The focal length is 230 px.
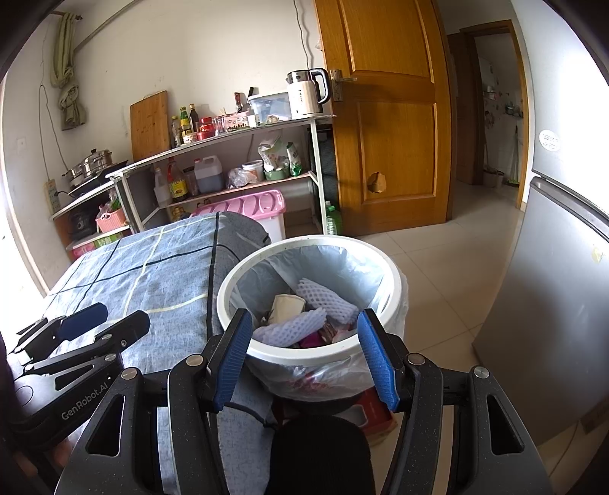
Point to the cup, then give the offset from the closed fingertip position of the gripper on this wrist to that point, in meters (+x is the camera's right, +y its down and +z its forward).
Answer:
[287,306], offset (-0.024, 0.043, 0.233)

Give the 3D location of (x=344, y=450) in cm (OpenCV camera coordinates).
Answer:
(5.1, 24.0, 21.3)

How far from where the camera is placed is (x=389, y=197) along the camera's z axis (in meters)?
1.30

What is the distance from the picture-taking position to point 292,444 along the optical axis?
22.2 cm

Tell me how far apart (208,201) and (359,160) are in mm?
939

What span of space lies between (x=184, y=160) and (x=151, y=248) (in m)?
1.03

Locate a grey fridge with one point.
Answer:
(563, 286)

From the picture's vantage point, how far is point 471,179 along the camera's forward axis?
2042 millimetres

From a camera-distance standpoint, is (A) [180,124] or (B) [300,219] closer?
(A) [180,124]

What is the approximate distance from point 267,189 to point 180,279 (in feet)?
3.83

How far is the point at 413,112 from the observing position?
40.69 inches

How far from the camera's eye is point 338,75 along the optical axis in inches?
35.85

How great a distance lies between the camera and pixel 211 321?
0.864ft

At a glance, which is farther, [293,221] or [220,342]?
[293,221]

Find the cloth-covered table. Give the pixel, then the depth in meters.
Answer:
(160, 274), 0.363 meters

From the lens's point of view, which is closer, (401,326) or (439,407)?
(439,407)

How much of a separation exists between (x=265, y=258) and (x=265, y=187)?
3.659ft

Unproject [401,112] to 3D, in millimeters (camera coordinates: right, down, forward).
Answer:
(542, -790, 1031)

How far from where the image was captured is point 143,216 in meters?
1.11

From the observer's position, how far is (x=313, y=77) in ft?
2.66
